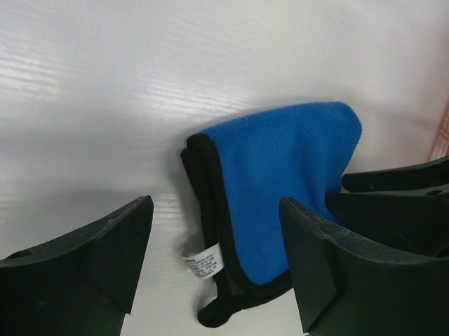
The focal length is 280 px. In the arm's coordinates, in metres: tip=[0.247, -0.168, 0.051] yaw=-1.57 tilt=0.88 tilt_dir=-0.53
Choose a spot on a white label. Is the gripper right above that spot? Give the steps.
White label: pixel (205, 264)
Spot straight below the gripper: (183, 186)
Error right in the image ≈ 0.009 m
Error up in the image ≈ -0.054 m
Image right, in the arm's axes = (cos(yaw), sin(yaw)) = (cos(-1.57), sin(-1.57)) = (0.001, -1.000)
Image up, in the arm's axes = (-sin(yaw), cos(yaw)) = (1.000, 0.001)
Move = error right * image right + error up * image up = 0.009 * (0.001, -1.000) + (-0.054) * (1.000, 0.001) = (-0.054, -0.009) m
New position = tip + move = (0.247, -0.168) + (-0.054, -0.009) = (0.193, -0.177) m
Length of the move = sqrt((-0.054)^2 + (-0.009)^2) = 0.055 m
Lined up (within 0.02 m)? 0.055 >= 0.02, so no
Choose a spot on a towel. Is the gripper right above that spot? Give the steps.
Towel: pixel (248, 161)
Spot straight below the gripper: (183, 186)
Error right in the image ≈ 0.040 m
Error up in the image ≈ 0.016 m
Image right, in the arm's axes = (cos(yaw), sin(yaw)) = (cos(-1.57), sin(-1.57)) = (0.001, -1.000)
Image up, in the arm's axes = (-sin(yaw), cos(yaw)) = (1.000, 0.001)
Move = error right * image right + error up * image up = 0.040 * (0.001, -1.000) + 0.016 * (1.000, 0.001) = (0.016, -0.040) m
New position = tip + move = (0.247, -0.168) + (0.016, -0.040) = (0.263, -0.208) m
Length of the move = sqrt(0.016^2 + (-0.040)^2) = 0.043 m
Lined up (within 0.02 m)? 0.043 >= 0.02, so no
